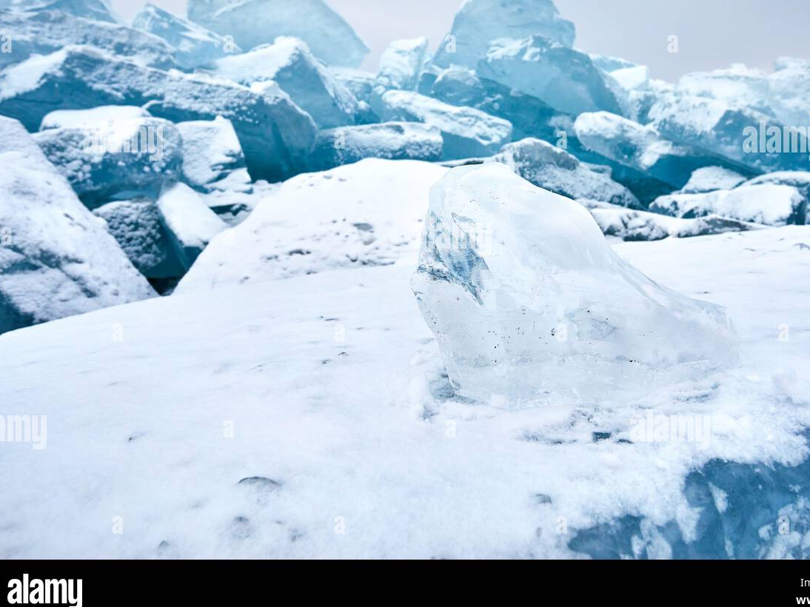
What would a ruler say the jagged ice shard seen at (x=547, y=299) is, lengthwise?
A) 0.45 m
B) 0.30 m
A)
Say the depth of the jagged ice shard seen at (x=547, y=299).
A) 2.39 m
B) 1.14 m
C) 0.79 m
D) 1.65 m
C)
